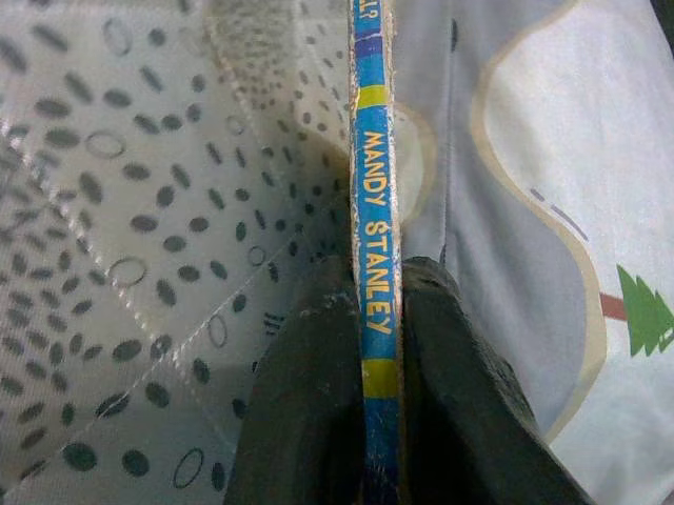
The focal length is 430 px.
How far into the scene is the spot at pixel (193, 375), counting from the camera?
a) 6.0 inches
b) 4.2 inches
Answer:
b) 4.2 inches
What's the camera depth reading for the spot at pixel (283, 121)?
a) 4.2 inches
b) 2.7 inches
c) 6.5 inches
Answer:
c) 6.5 inches
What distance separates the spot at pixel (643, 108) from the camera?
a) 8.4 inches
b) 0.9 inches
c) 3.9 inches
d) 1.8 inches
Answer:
a) 8.4 inches
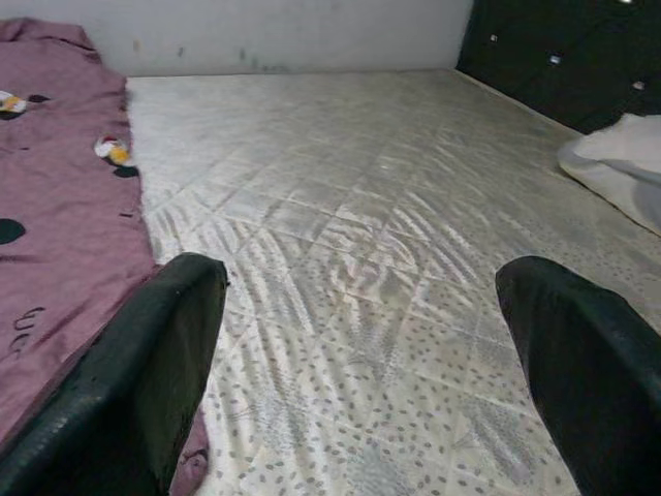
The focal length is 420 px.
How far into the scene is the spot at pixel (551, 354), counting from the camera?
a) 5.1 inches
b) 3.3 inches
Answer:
b) 3.3 inches
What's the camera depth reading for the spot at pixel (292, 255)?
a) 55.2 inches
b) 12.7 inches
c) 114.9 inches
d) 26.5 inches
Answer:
d) 26.5 inches
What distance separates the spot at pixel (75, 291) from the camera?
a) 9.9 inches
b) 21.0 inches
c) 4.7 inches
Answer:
b) 21.0 inches
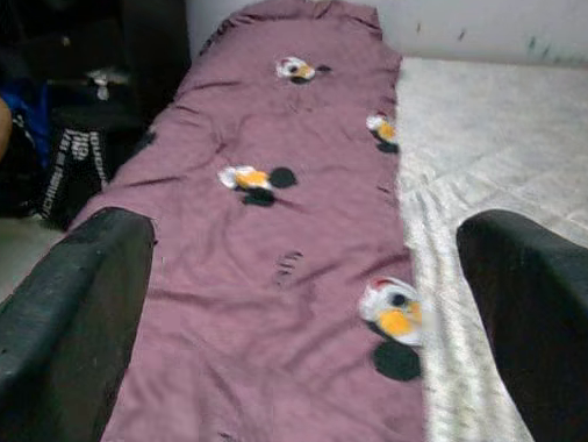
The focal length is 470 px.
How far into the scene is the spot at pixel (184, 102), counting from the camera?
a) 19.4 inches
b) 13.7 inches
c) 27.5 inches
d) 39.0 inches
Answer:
d) 39.0 inches
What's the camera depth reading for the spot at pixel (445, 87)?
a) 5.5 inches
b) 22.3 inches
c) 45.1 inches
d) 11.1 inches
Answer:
c) 45.1 inches
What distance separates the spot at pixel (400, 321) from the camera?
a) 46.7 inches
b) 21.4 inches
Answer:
b) 21.4 inches
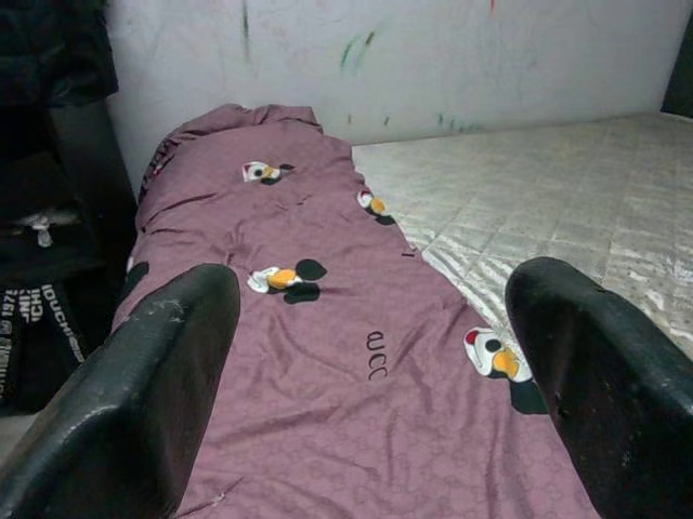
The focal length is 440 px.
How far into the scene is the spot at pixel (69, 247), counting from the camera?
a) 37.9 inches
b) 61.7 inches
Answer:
a) 37.9 inches
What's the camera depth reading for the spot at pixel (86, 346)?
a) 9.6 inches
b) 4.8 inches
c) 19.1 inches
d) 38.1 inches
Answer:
d) 38.1 inches
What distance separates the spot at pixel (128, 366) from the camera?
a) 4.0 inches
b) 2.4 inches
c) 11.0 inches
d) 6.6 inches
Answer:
b) 2.4 inches
